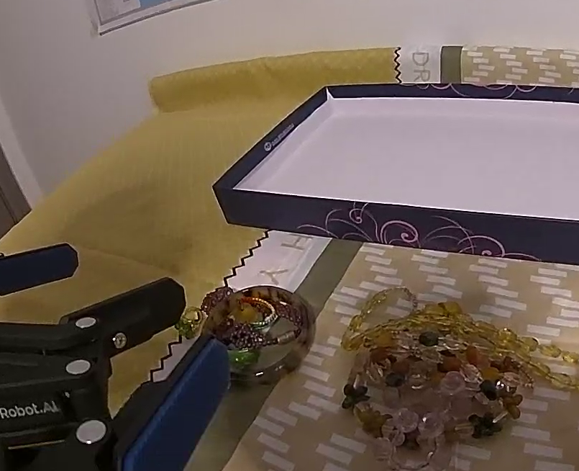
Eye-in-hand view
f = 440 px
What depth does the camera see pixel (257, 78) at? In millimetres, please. Its depth is about 556 mm.
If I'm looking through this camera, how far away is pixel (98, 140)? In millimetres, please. Maybe 929 mm.
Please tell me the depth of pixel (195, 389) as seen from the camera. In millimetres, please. I'd say 96 mm.
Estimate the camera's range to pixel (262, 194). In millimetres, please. The camera is 292 mm from pixel (262, 194).
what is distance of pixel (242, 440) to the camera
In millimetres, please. I'd say 187 mm.
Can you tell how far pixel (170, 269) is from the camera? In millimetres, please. Somewhere near 307 mm.
